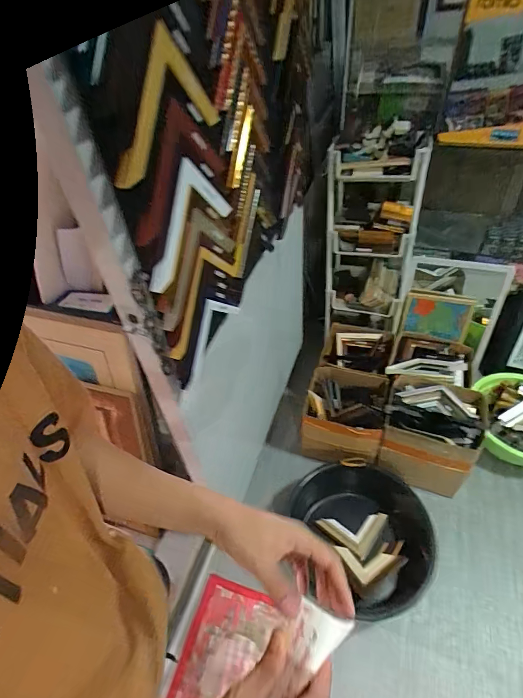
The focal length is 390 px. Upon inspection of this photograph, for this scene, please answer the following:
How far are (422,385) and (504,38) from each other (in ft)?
3.63

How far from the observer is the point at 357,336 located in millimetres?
1677

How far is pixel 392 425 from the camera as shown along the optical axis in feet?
4.32

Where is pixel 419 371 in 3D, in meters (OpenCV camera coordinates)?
(0.604, 0.084, 1.470)

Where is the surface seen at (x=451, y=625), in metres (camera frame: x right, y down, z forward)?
(0.585, 0.852, 1.188)

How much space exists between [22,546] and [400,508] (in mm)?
1337

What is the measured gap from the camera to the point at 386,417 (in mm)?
1333

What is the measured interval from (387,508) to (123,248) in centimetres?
127.1

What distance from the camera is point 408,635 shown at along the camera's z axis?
1.18 m

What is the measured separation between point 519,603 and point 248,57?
1.66 meters

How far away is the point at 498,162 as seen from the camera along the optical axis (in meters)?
2.00

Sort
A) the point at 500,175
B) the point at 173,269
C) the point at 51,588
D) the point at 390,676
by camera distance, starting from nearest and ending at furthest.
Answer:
the point at 51,588 → the point at 173,269 → the point at 390,676 → the point at 500,175

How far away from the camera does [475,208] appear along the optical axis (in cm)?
234.9

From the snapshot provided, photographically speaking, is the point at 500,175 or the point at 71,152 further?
the point at 500,175

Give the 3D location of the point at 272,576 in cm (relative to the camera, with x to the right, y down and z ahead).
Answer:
(1.0, 21.0, 35.5)

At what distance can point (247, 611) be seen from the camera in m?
1.23

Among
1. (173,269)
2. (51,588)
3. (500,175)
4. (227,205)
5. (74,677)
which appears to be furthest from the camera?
(500,175)

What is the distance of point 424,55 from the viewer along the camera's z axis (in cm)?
134.5

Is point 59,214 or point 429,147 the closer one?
point 59,214

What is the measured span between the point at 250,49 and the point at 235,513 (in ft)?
2.69

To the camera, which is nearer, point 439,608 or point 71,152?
point 71,152

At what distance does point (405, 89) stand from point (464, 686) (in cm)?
195.9

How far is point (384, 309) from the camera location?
5.273 feet
